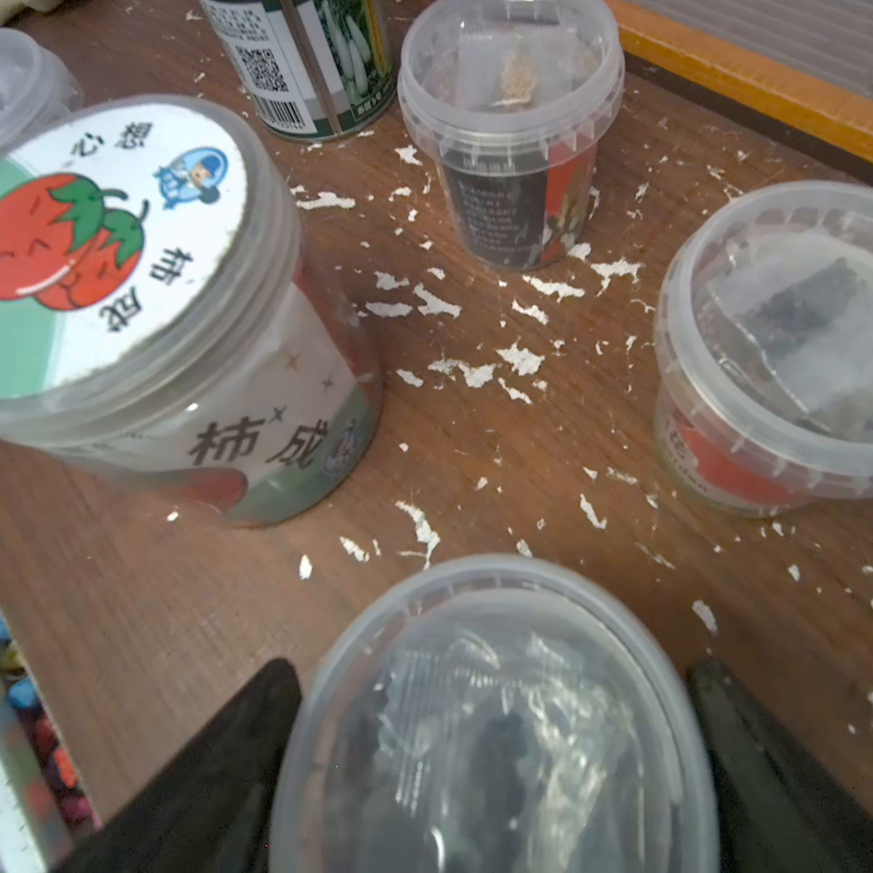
Input: How far to the left or right of where the gripper is pointing is the green-striped tin near x=297, y=35 in cm?
Output: Roughly 7.8 centimetres to the left.
Input: How far forward until the jaws are level with the green-striped tin near x=297, y=35 in cm?
Output: 18.1 centimetres.
